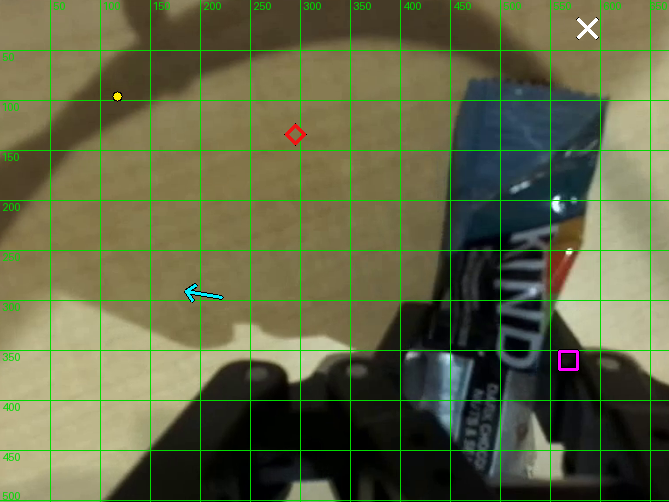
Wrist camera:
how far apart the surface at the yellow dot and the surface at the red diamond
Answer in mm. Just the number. 39
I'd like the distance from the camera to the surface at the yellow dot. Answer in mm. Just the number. 143
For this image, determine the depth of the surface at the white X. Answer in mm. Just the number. 151
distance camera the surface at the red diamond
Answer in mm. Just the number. 150
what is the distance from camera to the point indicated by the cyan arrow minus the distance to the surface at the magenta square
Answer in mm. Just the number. 21
